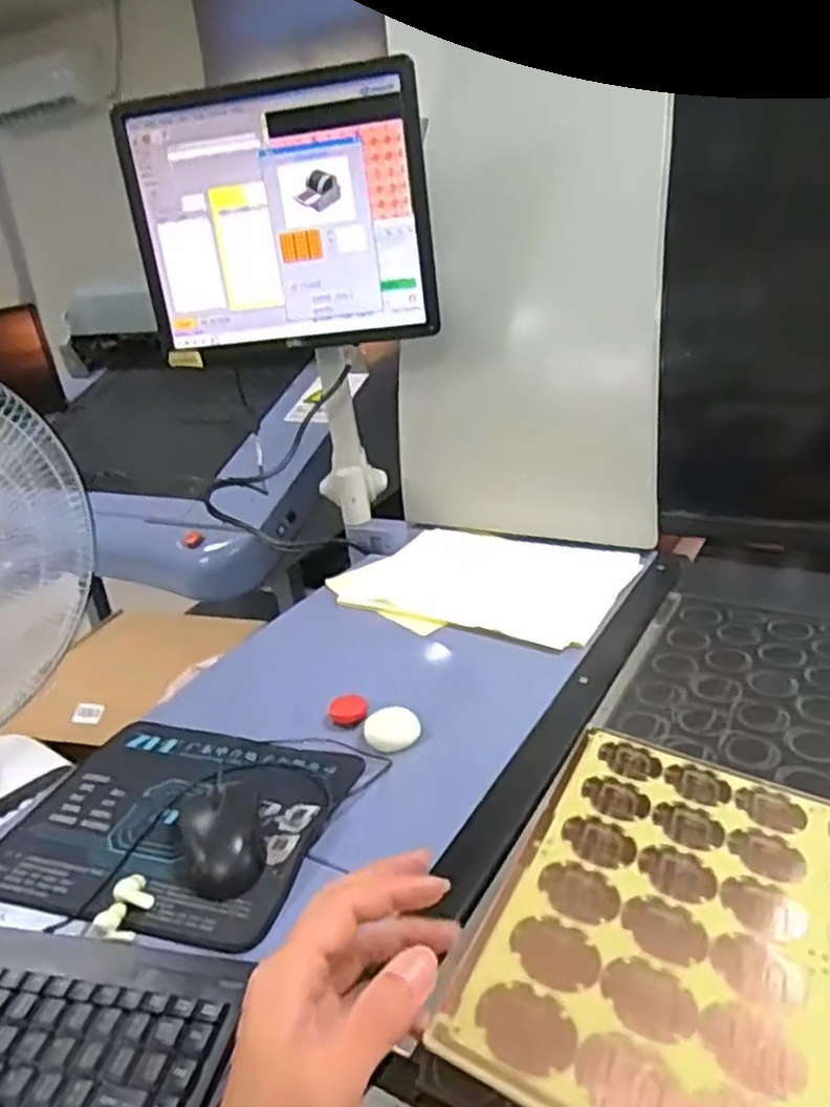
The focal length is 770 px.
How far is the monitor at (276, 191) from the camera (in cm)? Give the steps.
Endpoints: (134, 229), (426, 190)
Physical span ≈ 36.7 cm
Span in the image = √((426 - 134)² + (229 - 190)²) = 295 px
Depth = focal length × physical span / span in the image = 770 × 36.7 / 295 = 95.8 cm
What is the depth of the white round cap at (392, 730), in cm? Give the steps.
Endpoints: (362, 730), (422, 730)
Physical span ≈ 5.7 cm
Span in the image = 422 - 362 = 60 px
Depth = focal length × physical span / span in the image = 770 × 5.7 / 60 = 73.2 cm
